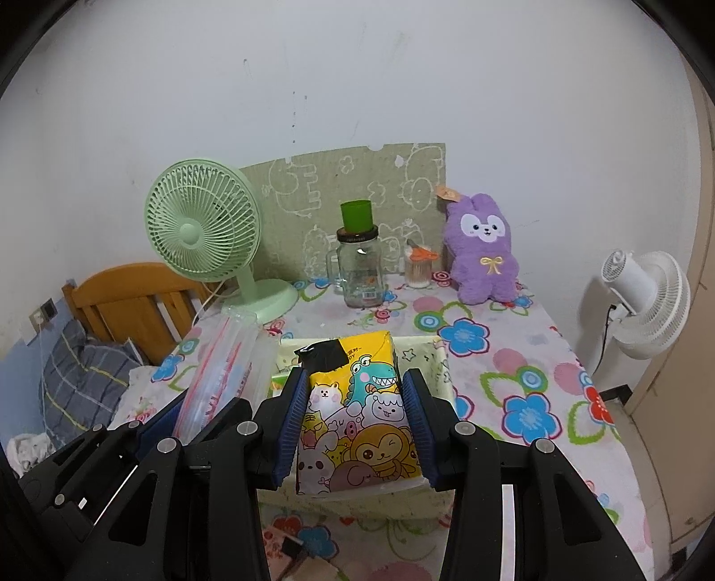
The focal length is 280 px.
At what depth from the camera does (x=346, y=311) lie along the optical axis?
0.50 m

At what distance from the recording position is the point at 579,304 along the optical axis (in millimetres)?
603

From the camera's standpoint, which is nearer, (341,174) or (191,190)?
(191,190)

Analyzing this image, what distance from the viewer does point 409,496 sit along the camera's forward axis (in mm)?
142

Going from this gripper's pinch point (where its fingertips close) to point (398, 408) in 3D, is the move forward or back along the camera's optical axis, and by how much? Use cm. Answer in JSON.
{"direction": "back", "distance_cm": 2.9}

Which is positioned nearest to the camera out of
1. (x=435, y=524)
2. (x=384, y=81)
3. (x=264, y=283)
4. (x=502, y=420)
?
(x=435, y=524)

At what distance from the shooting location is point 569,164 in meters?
0.42

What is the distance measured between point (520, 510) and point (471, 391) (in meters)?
0.28

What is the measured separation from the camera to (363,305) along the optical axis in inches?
19.41

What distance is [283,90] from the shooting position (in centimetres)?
41.2

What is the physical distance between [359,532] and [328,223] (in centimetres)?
54.1

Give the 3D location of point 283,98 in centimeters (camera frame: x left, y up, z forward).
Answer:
(14.5, 41.7, 42.2)

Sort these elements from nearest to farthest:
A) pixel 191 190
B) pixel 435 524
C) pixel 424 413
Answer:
pixel 424 413 → pixel 435 524 → pixel 191 190

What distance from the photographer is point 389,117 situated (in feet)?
1.44

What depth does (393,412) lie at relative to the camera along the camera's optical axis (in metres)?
0.10

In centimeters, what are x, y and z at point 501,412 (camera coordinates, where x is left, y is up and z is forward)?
(-17.0, -12.4, 27.1)

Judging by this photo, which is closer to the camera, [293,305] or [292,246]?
[293,305]

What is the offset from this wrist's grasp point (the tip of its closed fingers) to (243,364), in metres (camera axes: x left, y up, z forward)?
(0.063, 0.004, 0.013)

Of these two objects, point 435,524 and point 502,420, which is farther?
point 502,420

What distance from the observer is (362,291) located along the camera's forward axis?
47.6 centimetres

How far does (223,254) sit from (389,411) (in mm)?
375

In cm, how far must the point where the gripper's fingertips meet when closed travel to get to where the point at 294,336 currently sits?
34.0

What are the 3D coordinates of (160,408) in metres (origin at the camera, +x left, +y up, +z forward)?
(0.301, -0.157, 0.325)

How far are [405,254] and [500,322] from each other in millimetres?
220

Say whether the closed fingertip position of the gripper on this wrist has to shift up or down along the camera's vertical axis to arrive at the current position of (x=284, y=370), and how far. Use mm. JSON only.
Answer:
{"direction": "down", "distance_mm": 35}

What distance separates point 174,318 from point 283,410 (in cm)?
81.0

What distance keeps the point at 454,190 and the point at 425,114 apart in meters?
0.17
